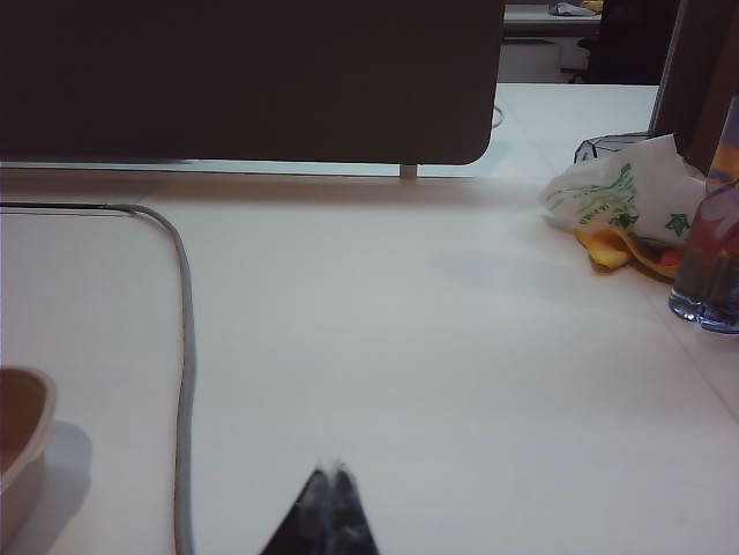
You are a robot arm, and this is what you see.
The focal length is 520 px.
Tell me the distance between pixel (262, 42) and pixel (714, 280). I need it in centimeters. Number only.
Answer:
52.5
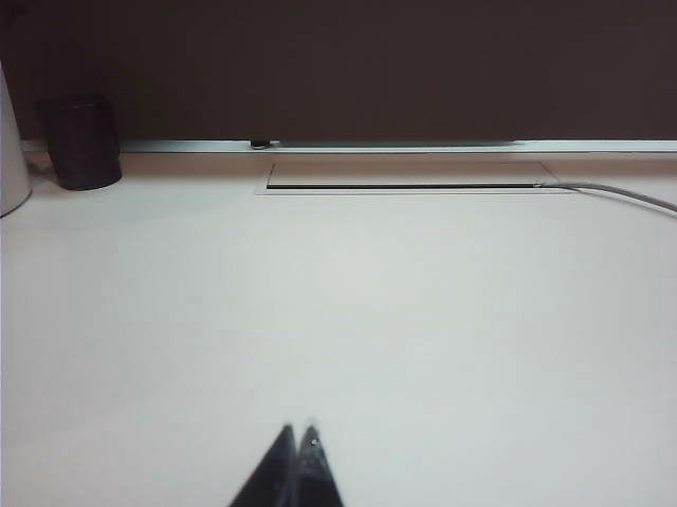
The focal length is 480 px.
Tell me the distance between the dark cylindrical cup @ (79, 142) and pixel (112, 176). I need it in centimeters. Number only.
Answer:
5.6
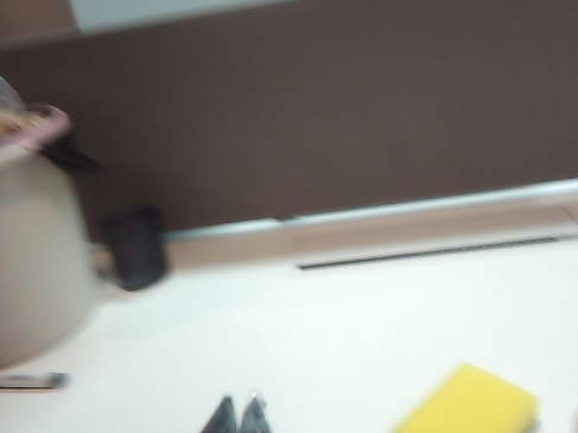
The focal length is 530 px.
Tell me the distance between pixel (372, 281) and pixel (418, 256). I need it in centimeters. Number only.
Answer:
8.0
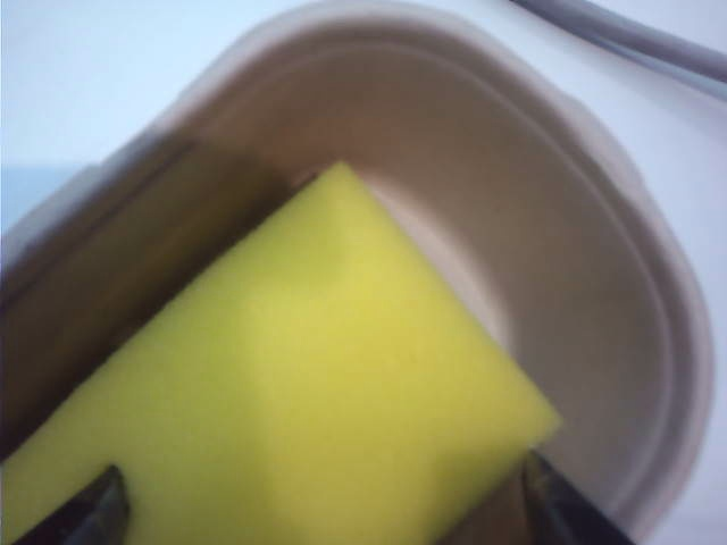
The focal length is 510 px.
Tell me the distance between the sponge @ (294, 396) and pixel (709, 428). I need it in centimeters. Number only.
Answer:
13.1
